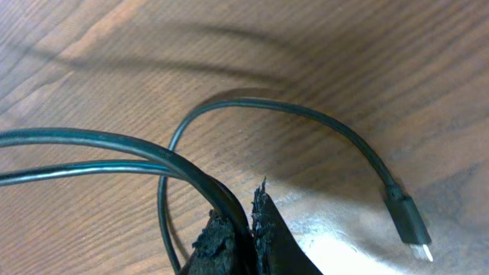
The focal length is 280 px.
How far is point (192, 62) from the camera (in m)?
0.177
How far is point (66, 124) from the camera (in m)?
0.220
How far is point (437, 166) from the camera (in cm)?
12.2
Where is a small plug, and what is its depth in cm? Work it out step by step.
Position in the image: (411, 229)
Endpoints: (392, 185), (425, 259)
Apparent span = sqrt((425 - 392)^2 + (259 - 185)^2) = 81 px
True span ≈ 3.5 cm
Distance from the camera = focal length * true span / apparent span = 280 * 3.5 / 81 = 12.1 cm
